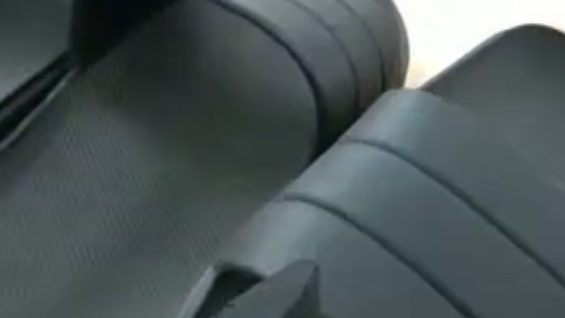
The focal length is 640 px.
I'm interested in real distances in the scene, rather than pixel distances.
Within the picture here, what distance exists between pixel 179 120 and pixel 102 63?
3.8cm

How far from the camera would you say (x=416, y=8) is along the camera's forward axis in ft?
1.358

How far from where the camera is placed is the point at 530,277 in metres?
0.154

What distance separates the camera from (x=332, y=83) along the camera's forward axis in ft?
0.700

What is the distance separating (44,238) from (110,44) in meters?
0.084

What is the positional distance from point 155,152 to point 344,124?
6.2 centimetres

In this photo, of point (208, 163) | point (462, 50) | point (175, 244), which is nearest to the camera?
point (175, 244)

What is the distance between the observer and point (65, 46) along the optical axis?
246mm

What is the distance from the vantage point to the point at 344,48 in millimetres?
224

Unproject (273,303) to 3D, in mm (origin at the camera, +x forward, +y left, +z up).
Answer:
(88, 1, -20)

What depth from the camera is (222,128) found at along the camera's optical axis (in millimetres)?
228

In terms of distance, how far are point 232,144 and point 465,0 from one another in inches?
10.60

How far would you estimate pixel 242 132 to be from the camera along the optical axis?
0.227 m

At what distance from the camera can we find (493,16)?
16.38 inches

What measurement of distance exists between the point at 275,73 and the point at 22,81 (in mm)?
84

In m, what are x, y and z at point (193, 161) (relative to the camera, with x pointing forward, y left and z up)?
(0.216, 0.028, -0.001)

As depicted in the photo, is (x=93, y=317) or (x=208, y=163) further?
(x=208, y=163)

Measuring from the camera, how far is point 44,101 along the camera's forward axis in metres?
0.229

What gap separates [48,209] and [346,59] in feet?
0.342

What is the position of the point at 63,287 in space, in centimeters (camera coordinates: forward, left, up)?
(18.5, 5.7, -3.5)

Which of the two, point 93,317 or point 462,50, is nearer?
point 93,317

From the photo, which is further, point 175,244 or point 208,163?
point 208,163

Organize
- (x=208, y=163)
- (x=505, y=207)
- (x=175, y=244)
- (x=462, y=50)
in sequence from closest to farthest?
(x=505, y=207) < (x=175, y=244) < (x=208, y=163) < (x=462, y=50)
